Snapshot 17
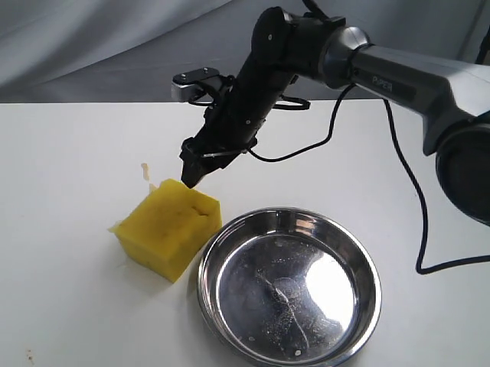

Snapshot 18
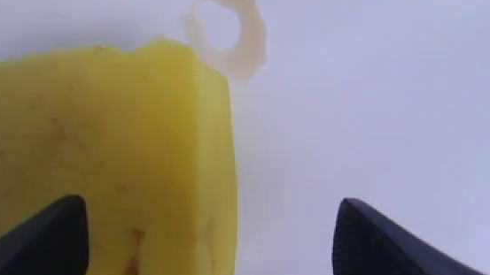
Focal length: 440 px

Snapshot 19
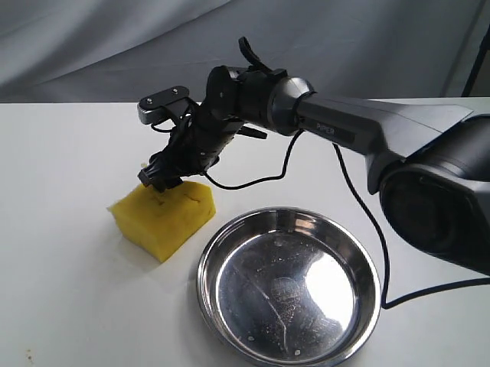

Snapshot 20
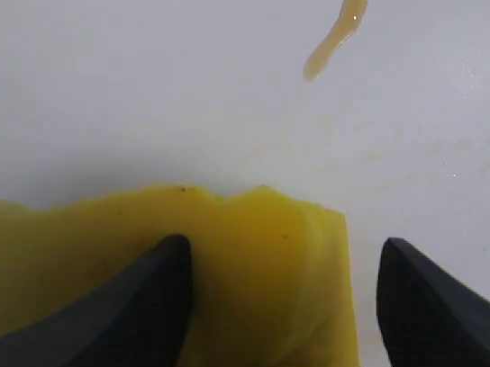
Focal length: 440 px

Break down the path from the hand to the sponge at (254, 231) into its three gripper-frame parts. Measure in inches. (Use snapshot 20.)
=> Left 0.3 inches / up 0.6 inches / forward 0.2 inches.
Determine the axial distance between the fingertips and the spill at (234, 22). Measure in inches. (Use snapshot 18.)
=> 4.7 inches.
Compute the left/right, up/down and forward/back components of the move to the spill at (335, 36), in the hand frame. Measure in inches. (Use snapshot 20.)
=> Right 0.9 inches / up 2.4 inches / forward 3.8 inches.
